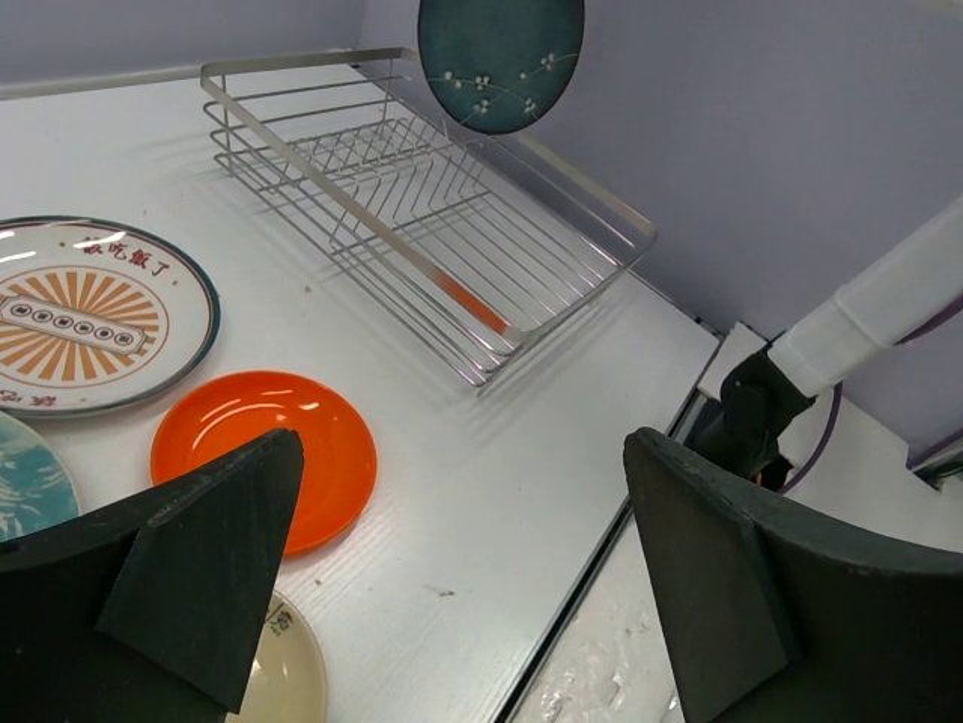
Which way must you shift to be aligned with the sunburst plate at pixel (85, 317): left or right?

left

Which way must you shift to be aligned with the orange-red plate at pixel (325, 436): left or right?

left

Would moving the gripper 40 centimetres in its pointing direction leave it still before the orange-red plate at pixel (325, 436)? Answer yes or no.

no

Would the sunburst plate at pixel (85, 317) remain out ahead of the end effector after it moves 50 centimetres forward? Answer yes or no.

no

